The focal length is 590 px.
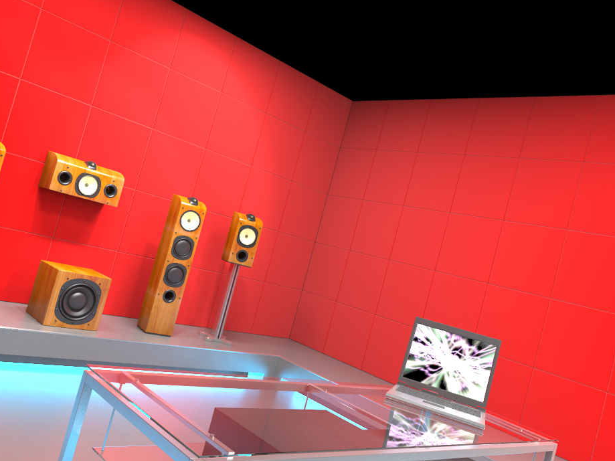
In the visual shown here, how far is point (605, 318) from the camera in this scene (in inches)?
152

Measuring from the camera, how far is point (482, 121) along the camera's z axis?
4.88 metres

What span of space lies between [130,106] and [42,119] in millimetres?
656

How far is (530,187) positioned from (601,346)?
4.16 ft

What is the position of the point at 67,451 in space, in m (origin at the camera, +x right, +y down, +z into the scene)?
(-0.59, 0.55, 1.48)

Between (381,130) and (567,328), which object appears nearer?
(567,328)

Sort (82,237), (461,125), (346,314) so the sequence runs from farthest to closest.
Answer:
(346,314), (461,125), (82,237)

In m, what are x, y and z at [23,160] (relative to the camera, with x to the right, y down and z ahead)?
(-1.95, -0.48, 4.11)

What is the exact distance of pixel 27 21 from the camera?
400 cm

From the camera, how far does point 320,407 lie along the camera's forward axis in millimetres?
1683

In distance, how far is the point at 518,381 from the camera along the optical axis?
164 inches

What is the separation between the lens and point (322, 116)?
19.1 feet

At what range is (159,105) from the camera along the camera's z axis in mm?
4699

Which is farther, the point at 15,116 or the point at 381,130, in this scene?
the point at 381,130

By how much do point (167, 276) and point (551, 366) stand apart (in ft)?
9.12

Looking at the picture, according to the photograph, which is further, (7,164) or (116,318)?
(116,318)

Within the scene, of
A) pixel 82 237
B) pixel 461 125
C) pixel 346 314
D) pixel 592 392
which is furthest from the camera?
pixel 346 314

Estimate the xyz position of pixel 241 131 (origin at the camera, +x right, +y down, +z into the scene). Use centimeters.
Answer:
(-58, -87, 523)

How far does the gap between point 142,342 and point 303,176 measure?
2426 mm

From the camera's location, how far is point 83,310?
154 inches

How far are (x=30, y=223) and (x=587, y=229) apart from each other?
3.88m

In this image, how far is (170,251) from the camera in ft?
14.4

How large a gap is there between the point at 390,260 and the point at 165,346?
212 cm
